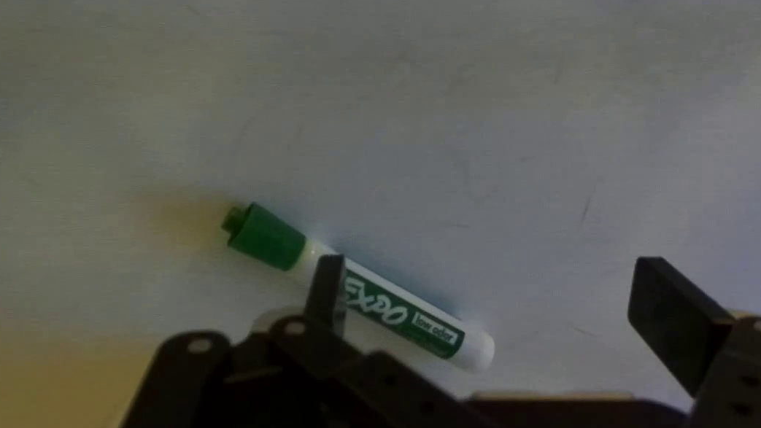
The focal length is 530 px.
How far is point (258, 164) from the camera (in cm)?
19.4
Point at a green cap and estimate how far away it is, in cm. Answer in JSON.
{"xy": [268, 239], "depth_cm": 19.4}
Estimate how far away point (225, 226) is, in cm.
19.7
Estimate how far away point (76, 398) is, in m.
0.22
